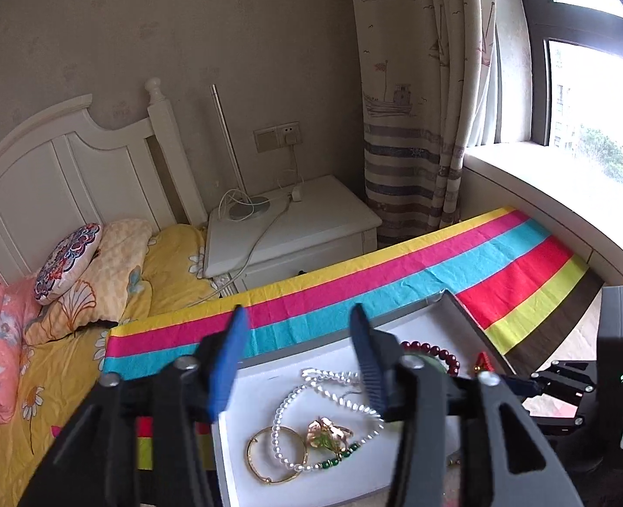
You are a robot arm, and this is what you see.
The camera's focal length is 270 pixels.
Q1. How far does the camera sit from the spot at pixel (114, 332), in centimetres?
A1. about 34.7 centimetres

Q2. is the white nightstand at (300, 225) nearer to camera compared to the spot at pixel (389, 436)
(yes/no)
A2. no

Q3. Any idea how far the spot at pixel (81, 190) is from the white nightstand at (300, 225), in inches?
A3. about 34.9 inches

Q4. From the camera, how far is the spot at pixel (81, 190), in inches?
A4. about 29.4 inches

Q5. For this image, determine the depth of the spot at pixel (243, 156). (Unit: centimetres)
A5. about 94.6 centimetres

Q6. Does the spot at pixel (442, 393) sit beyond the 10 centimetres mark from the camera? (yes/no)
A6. no

